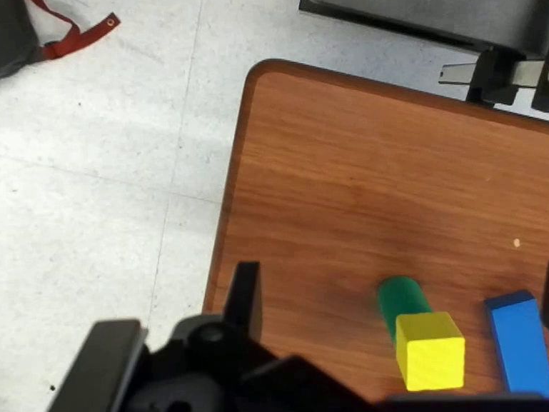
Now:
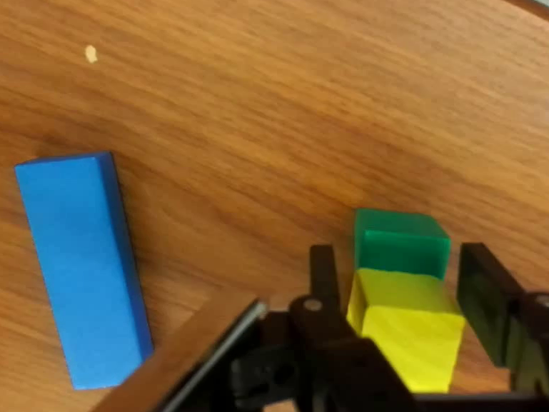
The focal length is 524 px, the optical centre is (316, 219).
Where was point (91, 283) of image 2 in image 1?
[531, 364]
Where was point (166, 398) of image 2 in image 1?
on the gripper
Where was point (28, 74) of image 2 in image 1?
[482, 258]
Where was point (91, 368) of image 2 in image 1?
hidden
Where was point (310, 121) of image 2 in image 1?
out of view
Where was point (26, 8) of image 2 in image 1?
[484, 227]
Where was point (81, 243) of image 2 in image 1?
[526, 343]
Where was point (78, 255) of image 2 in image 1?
[525, 350]
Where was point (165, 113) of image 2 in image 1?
out of view
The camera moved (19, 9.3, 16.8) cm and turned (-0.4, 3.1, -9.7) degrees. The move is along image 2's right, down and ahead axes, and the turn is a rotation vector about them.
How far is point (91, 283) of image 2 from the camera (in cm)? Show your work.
In image 1: (531, 364)
Lens distortion: small
With the camera's turn undone = (531, 364) rotated by (0.4, -3.1, 9.7) degrees = (472, 388)
Disparity in x = 472 − 91 = 381 px
Pixels from centre = 472 − 316 = 156 px
Depth = (focal length × move right − pixels from centre × move ahead) / disparity = (524 × 19 − 156 × 16.8) / 381 = (9956 − 2620.8) / 381 = 7335.2 / 381 = 19.3 cm
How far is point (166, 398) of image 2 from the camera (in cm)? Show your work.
In image 1: it moves with the camera, so can't triangulate
Estimated depth ≈ 9.3 cm
